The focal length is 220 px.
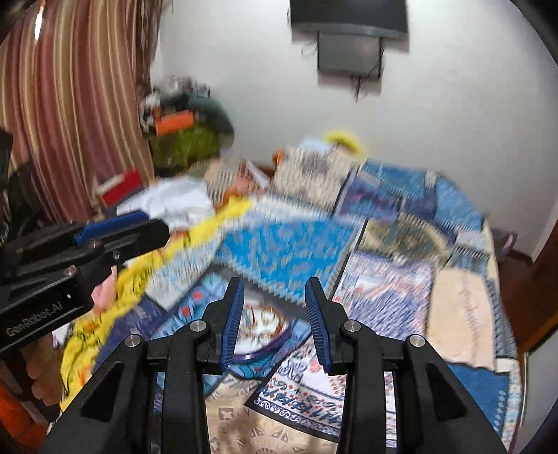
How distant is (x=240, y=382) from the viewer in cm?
21.2

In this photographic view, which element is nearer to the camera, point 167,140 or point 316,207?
point 316,207

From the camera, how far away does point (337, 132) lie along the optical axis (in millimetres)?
1370

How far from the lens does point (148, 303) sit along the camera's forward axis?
352 millimetres

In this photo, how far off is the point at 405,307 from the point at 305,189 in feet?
1.526

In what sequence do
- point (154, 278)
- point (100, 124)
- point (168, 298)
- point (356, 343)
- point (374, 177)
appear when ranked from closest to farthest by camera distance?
point (356, 343) < point (168, 298) < point (154, 278) < point (374, 177) < point (100, 124)

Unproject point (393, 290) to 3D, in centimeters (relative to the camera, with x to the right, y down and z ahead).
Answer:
(17.2, 9.4, 28.9)

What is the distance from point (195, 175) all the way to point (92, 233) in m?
1.112

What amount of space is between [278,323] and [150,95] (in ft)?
6.994

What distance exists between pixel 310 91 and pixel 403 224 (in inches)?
47.19

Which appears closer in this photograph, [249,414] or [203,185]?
[249,414]

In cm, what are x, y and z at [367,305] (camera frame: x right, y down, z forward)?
(12.7, 11.1, 28.2)

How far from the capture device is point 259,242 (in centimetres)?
40.6

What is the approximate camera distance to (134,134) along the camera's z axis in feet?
4.488

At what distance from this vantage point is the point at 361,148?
1.362 meters

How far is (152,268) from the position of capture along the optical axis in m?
0.578

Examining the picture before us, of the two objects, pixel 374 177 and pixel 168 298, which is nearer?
pixel 168 298

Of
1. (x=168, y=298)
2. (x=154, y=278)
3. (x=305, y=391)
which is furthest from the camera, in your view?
(x=154, y=278)

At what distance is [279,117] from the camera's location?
1.470 meters

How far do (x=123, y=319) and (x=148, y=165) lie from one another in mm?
1616

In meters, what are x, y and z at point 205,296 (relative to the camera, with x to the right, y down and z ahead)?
(-0.115, 0.108, 0.320)

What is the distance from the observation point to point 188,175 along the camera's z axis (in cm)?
112.7

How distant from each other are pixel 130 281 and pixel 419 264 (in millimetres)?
713
